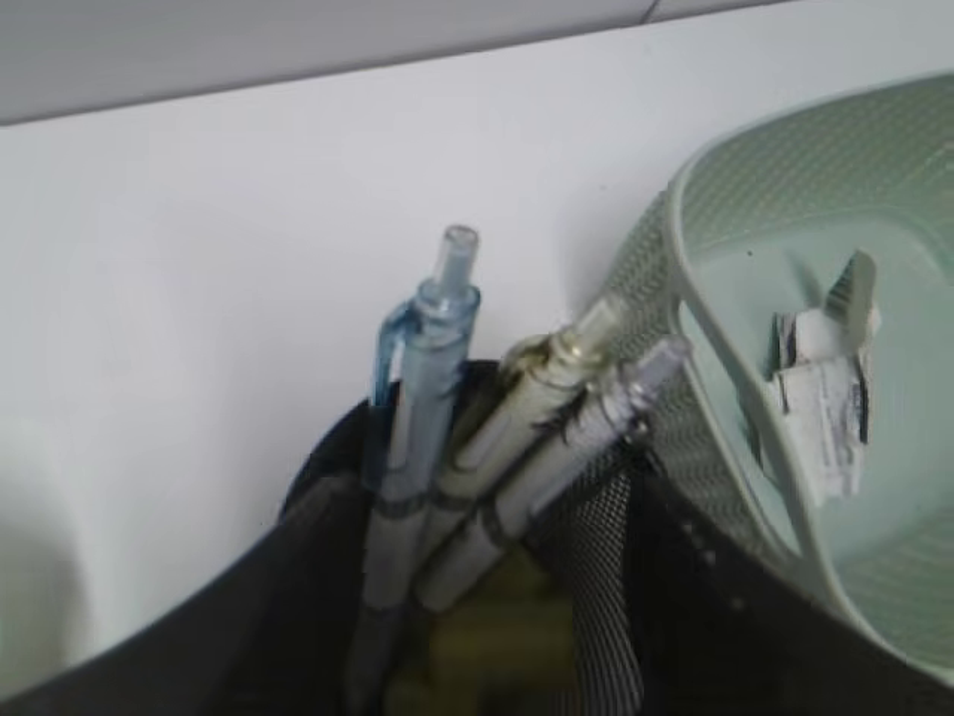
TCP lateral offset to the waste paper at [820, 394] = Right: 12 centimetres
lateral correction for the holder at [596, 598] = Right
the basket at [775, 299] sideways distance from gripper = Right: 12 centimetres
Aim at the holder at [596, 598] image vertical direction = Down
